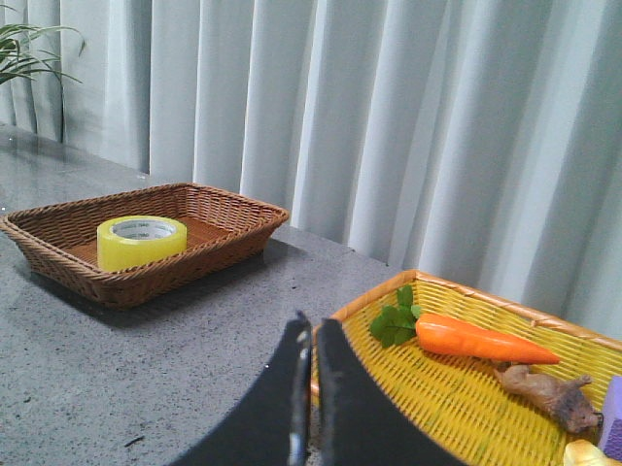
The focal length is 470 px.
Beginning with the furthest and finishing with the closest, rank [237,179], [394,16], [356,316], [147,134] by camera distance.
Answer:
[147,134] > [237,179] > [394,16] > [356,316]

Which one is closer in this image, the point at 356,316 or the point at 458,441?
the point at 458,441

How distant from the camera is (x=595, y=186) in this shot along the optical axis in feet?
2.12

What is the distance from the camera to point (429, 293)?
58.1cm

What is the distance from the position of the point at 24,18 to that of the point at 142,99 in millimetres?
488

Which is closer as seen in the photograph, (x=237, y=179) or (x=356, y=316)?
(x=356, y=316)

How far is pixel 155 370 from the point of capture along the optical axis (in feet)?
1.51

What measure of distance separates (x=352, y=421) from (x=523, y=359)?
467 mm

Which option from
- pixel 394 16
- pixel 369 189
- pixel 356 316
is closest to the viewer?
pixel 356 316

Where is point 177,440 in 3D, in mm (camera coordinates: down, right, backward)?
(173, -109, -382)

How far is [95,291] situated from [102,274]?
0.04 meters

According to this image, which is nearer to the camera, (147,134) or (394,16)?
(394,16)

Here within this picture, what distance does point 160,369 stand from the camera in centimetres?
46.1

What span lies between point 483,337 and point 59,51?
1222mm

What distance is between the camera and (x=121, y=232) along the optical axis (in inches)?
24.99

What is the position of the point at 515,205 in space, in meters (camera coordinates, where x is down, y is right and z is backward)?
(-0.026, 0.297, -0.708)

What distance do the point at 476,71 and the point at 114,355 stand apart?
577 millimetres

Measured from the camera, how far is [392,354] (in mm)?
516

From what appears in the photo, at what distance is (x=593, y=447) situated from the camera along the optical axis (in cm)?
37.5

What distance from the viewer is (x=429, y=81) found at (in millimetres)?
753

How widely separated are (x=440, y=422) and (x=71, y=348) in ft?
1.18

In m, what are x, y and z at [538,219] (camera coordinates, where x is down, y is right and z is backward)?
(-0.004, 0.310, -0.664)

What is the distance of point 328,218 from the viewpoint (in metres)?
0.89
